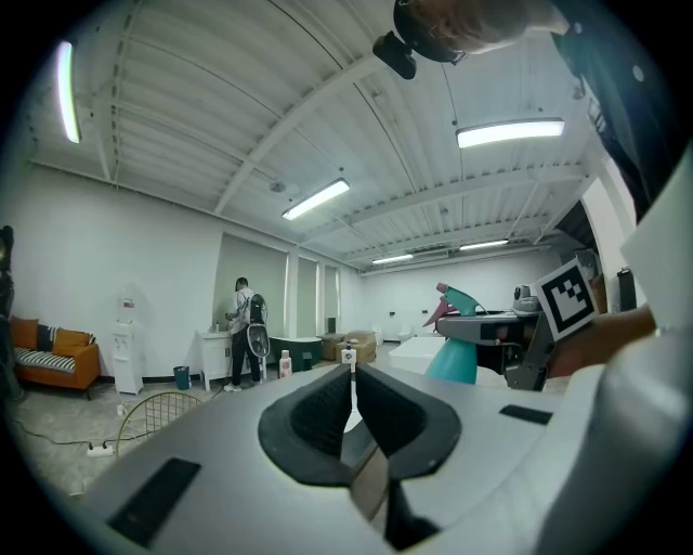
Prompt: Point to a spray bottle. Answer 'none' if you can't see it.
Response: (455, 356)

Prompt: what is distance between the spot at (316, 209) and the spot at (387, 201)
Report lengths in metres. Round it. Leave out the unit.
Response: 1.2

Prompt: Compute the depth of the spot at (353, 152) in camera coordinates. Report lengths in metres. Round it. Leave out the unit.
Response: 1.5

